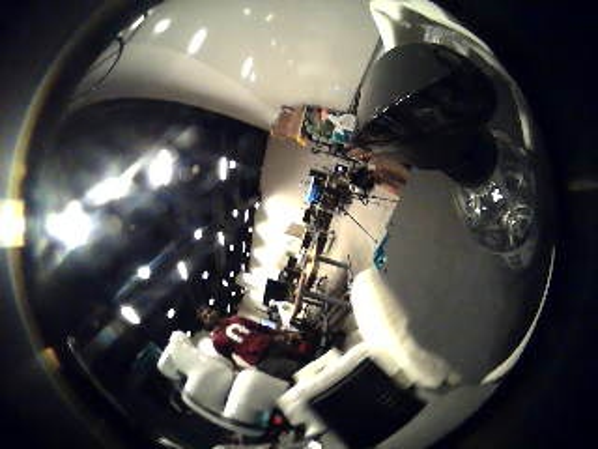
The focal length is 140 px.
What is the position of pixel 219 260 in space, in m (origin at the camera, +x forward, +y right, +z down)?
(4.981, -2.988, 1.542)

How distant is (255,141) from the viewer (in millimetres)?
4904

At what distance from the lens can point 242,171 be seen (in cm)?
482.4

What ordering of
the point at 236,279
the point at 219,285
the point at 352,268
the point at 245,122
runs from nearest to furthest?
1. the point at 352,268
2. the point at 245,122
3. the point at 219,285
4. the point at 236,279

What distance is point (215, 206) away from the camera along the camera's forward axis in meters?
4.138

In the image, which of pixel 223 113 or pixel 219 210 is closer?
pixel 223 113

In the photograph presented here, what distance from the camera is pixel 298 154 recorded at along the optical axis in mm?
5288

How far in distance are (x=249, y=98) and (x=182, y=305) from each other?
227.37 inches

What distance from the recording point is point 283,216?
595.9 centimetres

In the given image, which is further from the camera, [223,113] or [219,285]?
[219,285]

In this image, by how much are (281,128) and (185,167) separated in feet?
8.492

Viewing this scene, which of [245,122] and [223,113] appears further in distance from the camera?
[245,122]

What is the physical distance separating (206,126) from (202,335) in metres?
7.479

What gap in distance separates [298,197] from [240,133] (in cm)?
316.5

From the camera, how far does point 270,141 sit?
5625 mm

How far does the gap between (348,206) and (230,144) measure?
403.0 centimetres

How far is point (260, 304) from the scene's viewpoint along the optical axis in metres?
6.463

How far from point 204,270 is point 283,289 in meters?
3.775

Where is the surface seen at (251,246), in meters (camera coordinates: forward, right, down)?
(6.725, -2.214, 1.212)

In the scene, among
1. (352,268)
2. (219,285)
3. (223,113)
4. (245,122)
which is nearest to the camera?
(352,268)

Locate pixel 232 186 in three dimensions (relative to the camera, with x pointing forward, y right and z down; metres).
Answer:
(4.624, -2.232, -1.237)

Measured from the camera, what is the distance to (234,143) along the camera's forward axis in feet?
13.028

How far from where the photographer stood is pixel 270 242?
635.0 cm
